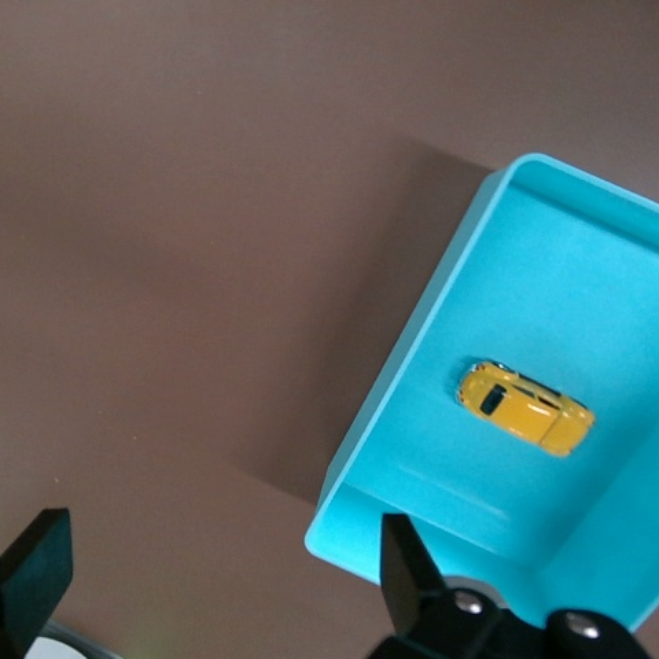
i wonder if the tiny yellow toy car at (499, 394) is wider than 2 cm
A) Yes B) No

A

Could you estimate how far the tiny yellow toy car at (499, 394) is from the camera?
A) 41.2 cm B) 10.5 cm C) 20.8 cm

A

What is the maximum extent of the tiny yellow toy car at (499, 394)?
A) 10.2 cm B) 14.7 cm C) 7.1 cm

A

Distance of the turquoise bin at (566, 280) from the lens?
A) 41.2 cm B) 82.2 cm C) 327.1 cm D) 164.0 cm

A

